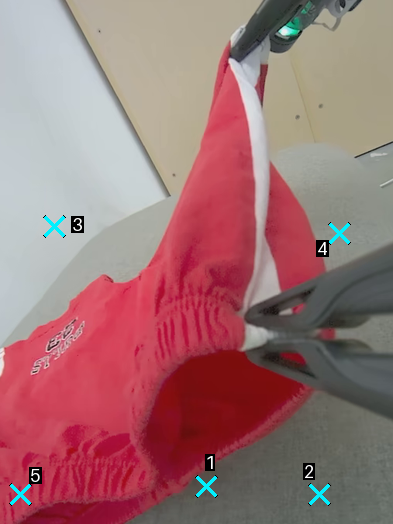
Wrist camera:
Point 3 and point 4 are 0.775 meters apart.
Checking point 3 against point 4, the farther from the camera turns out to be point 3.
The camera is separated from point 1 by 0.167 meters.
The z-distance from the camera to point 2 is 0.144 meters.
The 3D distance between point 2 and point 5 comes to 0.136 meters.
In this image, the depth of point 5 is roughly 0.157 meters.
